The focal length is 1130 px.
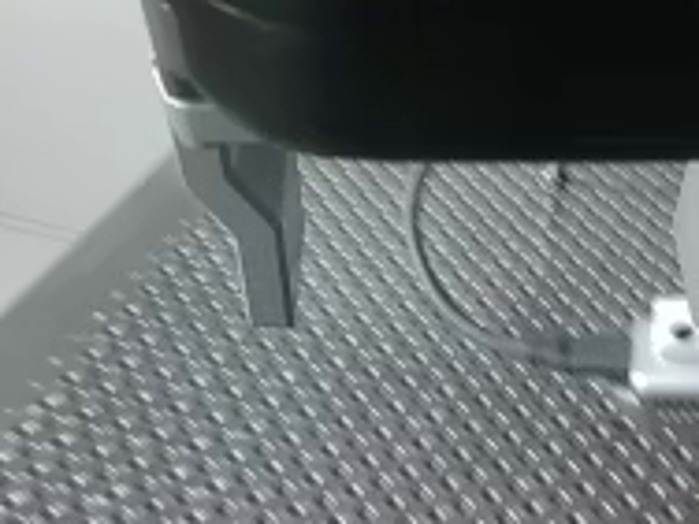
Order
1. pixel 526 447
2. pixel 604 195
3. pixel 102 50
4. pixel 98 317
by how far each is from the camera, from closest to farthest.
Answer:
pixel 526 447 → pixel 98 317 → pixel 604 195 → pixel 102 50

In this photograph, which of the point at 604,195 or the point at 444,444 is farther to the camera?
the point at 604,195

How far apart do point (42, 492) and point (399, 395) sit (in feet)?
0.57

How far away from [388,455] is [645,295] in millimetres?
198

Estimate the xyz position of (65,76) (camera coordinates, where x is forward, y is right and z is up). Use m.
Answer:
(1.681, -0.416, 0.273)

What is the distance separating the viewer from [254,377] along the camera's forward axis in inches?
22.98

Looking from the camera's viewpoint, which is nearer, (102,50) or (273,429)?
(273,429)

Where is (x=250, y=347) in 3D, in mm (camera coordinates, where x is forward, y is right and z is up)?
(604, -52, -45)

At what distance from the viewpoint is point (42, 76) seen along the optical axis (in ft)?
5.57

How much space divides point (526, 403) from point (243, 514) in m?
0.15

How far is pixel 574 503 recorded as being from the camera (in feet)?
1.69

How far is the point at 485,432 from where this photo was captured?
55.1 centimetres

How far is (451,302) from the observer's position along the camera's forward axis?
0.63 meters

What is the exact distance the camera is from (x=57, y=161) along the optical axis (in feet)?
5.85

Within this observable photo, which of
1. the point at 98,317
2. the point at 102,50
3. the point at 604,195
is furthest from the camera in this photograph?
the point at 102,50

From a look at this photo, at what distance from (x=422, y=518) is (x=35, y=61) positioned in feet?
4.40

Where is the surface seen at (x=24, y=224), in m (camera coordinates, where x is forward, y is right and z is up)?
(1.889, -0.533, 0.061)

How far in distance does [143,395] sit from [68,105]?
122.0cm

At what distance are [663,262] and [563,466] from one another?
0.19m

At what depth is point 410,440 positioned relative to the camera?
1.795ft

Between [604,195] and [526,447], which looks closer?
[526,447]

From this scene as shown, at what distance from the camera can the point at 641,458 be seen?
1.761 ft

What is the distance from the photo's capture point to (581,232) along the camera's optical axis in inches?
27.46
